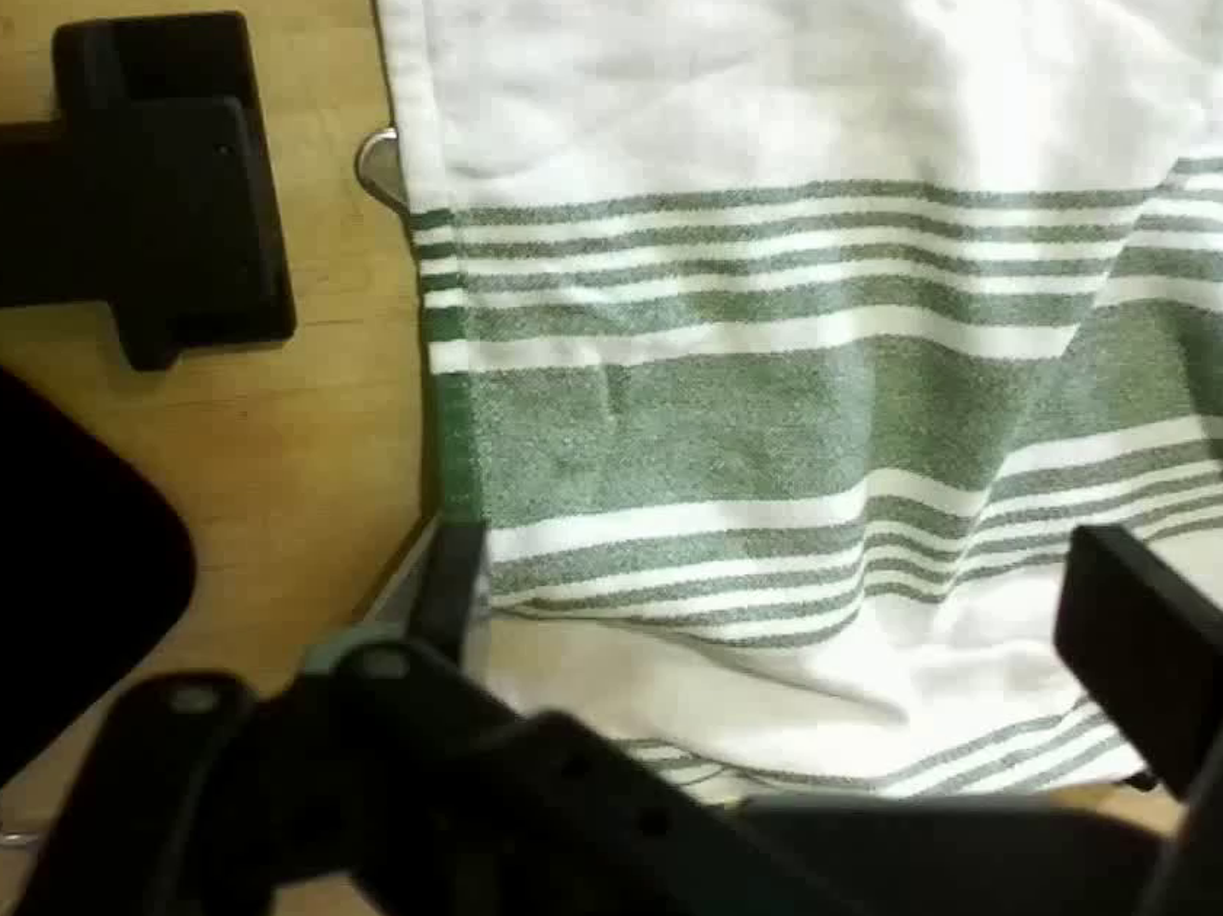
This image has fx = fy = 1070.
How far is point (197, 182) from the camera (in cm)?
29.4
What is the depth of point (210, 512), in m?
0.38
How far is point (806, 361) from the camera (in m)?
0.39
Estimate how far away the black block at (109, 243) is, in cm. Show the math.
True span ≈ 9.4 cm
Endpoints: (70, 23), (131, 365)
Span in the image = √((131 - 70)² + (365 - 23)²) = 347 px
Distance = focal length · true span / span in the image = 1070 · 9.4 / 347 = 29.0 cm
